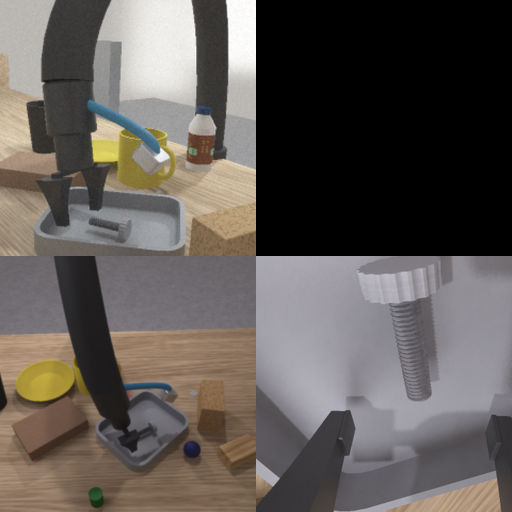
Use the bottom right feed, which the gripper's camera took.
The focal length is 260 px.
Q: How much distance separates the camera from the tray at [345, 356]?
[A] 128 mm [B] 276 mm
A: [A] 128 mm
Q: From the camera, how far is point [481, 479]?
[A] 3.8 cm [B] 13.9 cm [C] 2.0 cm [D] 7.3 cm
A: [B] 13.9 cm
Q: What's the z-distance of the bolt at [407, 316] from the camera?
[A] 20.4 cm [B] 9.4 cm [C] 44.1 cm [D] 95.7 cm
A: [B] 9.4 cm
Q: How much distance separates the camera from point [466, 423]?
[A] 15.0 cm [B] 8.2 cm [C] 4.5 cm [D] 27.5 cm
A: [A] 15.0 cm
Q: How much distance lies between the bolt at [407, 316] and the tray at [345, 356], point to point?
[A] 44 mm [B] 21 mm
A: [A] 44 mm
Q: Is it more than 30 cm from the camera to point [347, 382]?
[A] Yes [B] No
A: [B] No
